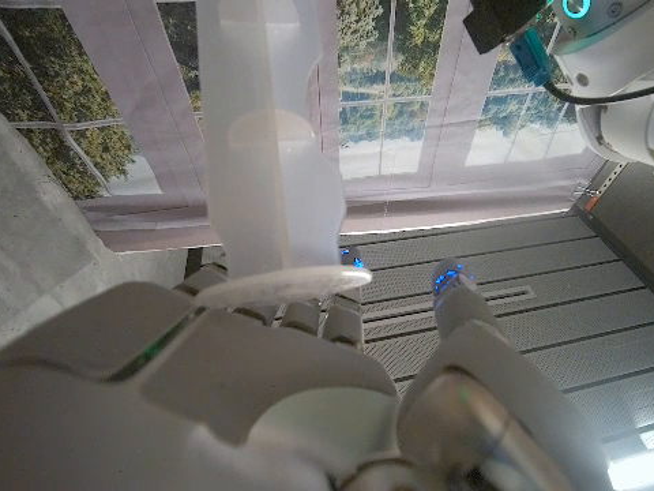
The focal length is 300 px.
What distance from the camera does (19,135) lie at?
2.353ft

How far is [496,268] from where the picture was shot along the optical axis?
173.1 cm

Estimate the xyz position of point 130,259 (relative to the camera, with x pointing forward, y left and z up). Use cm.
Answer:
(114.5, 70.4, -5.0)

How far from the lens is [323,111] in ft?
2.427

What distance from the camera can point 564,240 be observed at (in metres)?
1.879

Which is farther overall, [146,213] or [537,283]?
[537,283]

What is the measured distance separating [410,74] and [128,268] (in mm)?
1083

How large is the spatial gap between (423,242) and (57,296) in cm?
164.6

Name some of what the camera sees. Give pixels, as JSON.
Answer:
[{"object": "white plunger", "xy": [270, 152]}]

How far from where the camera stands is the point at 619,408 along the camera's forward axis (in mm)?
1241

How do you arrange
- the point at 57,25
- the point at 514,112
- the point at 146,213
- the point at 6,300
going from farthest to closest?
the point at 146,213 → the point at 514,112 → the point at 6,300 → the point at 57,25

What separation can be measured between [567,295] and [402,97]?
157.8 centimetres

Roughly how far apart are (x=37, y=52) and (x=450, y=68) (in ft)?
2.715

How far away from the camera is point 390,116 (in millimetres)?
766

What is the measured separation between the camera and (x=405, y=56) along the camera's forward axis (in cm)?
67.7

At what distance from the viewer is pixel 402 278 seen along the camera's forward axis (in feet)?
5.507

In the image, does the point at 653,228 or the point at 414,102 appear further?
the point at 653,228

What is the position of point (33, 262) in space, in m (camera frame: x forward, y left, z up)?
(0.736, 0.664, -0.037)
